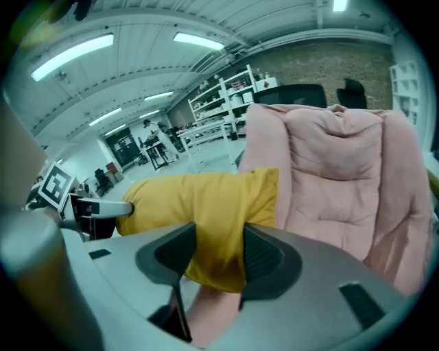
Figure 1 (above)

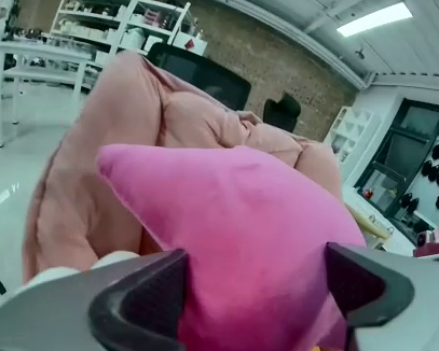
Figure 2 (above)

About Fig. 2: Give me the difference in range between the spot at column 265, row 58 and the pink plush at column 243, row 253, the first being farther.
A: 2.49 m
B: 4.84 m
A
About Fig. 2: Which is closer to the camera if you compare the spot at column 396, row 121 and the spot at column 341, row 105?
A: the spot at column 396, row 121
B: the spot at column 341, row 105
A
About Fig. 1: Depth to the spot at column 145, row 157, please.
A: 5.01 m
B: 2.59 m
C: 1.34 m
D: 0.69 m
A
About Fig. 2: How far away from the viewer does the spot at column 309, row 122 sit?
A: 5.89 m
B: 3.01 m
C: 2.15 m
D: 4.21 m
B
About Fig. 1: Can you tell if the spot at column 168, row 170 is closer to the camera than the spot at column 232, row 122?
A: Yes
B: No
A
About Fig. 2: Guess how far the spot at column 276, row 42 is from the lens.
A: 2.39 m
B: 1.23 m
A
